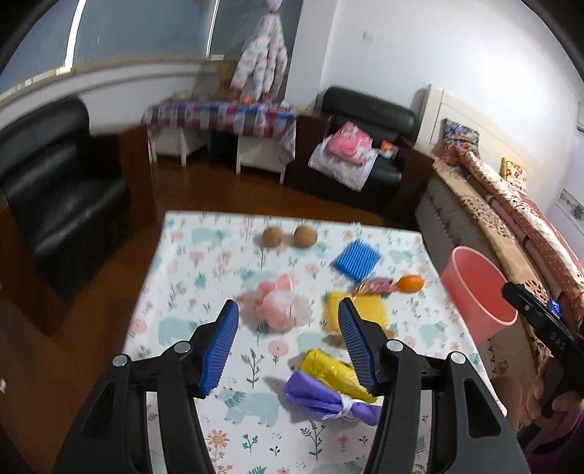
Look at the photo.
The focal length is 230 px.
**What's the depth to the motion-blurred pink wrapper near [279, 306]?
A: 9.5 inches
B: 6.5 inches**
A

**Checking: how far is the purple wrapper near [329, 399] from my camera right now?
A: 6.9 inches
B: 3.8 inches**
A

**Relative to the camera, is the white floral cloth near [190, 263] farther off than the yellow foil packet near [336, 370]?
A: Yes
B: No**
A

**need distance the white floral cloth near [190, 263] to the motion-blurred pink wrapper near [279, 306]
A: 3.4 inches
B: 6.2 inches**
B

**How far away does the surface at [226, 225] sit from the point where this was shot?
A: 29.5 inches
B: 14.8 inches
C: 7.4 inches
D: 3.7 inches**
B

